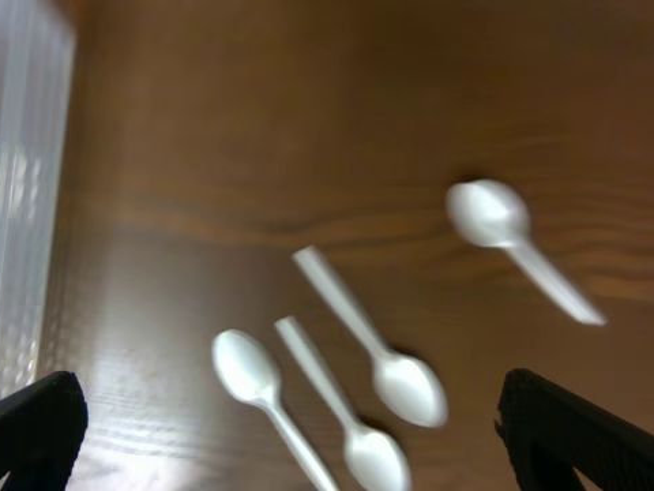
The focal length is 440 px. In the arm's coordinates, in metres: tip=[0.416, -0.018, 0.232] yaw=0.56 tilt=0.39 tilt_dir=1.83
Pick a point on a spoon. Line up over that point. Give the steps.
Spoon: at (488, 213)
Where the gripper would land: (245, 273)
Error right in the picture ≈ 0.191 m
Error up in the picture ≈ 0.045 m
Picture right, in the arm's axes = (cos(yaw), sin(yaw)) = (cos(0.56), sin(0.56)) = (0.847, 0.531)
Picture up, in the arm's axes = (-sin(yaw), cos(yaw)) = (-0.531, 0.847)
Move = error right × picture right + error up × picture up = 0.191 × (0.847, 0.531) + 0.045 × (-0.531, 0.847) = (0.138, 0.140) m
Target = tip + move = (0.416, -0.018) + (0.138, 0.140) = (0.554, 0.122) m
Distance to move = √(0.138² + 0.140²) = 0.197 m
Already lined up (within 0.02 m)? 0.197 ≥ 0.02, so no
